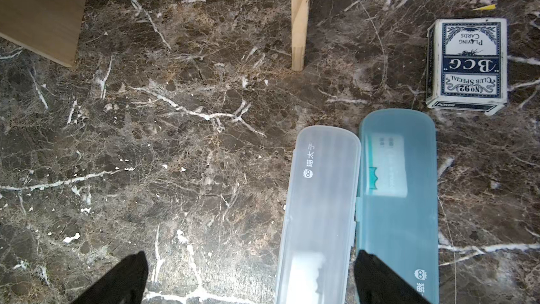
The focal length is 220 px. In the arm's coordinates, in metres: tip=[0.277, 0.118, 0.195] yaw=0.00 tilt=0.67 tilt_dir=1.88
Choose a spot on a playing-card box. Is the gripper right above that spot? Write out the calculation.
Playing-card box: pixel (467, 66)
Where the gripper would land: (283, 208)
Offset right in the image ~ 0.203 m
Offset up in the image ~ 0.149 m
Image right, in the arm's axes = (cos(yaw), sin(yaw)) = (cos(0.00), sin(0.00)) = (1.000, 0.000)
Image up, in the arm's axes = (-sin(yaw), cos(yaw)) = (0.000, 1.000)
Move = offset right * image right + offset up * image up = 0.203 * (1.000, 0.000) + 0.149 * (0.000, 1.000) = (0.203, 0.149) m
New position = tip + move = (0.277, 0.118) + (0.203, 0.149) = (0.480, 0.267) m
Distance to move = sqrt(0.203**2 + 0.149**2) = 0.252 m
Lined up (within 0.02 m)? 0.252 >= 0.02, so no
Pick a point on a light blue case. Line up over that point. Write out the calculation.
Light blue case: pixel (400, 187)
Where the gripper would land: (283, 208)
Offset right in the image ~ 0.128 m
Offset up in the image ~ 0.026 m
Image right, in the arm's axes = (cos(yaw), sin(yaw)) = (cos(0.00), sin(0.00)) = (1.000, 0.000)
Image up, in the arm's axes = (-sin(yaw), cos(yaw)) = (0.000, 1.000)
Move = offset right * image right + offset up * image up = 0.128 * (1.000, 0.000) + 0.026 * (0.000, 1.000) = (0.128, 0.026) m
New position = tip + move = (0.277, 0.118) + (0.128, 0.026) = (0.405, 0.144) m
Distance to move = sqrt(0.128**2 + 0.026**2) = 0.131 m
Lined up already (within 0.02 m)? 0.131 >= 0.02, so no
